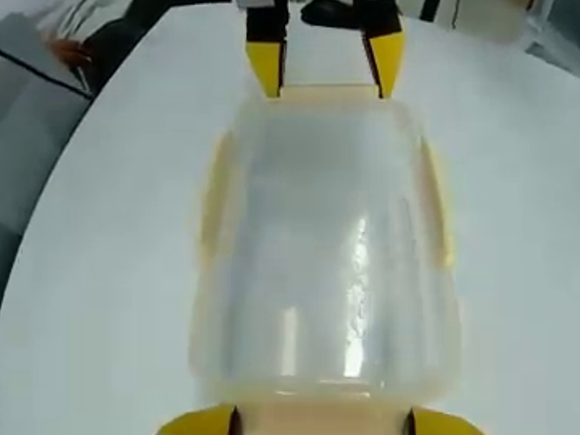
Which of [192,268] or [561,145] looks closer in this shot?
[192,268]

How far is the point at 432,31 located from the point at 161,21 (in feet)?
1.493

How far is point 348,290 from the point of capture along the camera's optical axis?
185mm

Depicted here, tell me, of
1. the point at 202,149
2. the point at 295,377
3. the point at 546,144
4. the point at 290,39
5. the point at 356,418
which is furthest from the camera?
the point at 290,39

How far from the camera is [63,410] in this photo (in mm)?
175

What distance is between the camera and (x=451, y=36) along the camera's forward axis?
1.581 ft

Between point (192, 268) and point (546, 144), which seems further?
point (546, 144)

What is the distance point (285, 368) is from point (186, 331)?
0.085 metres

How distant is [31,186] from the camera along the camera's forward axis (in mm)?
287

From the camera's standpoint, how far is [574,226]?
0.272 metres

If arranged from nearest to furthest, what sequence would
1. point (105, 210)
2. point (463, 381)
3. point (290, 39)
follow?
1. point (463, 381)
2. point (105, 210)
3. point (290, 39)

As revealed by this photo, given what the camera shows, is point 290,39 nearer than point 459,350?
No

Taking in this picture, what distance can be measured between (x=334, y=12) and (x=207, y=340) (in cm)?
47.1

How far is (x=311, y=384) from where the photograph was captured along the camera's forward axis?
0.158m

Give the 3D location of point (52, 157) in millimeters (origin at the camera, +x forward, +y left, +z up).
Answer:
(315, 272, 74)

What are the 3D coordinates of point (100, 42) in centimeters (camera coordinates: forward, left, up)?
(64.4, 45.9, 42.5)

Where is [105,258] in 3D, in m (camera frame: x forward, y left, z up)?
(0.242, 0.148, -0.030)

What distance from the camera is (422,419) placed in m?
0.086

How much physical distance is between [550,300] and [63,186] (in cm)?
46.7

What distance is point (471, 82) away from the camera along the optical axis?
1.300ft

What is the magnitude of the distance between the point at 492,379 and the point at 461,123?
0.276m

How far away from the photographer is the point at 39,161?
0.978 ft

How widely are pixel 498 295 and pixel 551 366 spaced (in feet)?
0.265
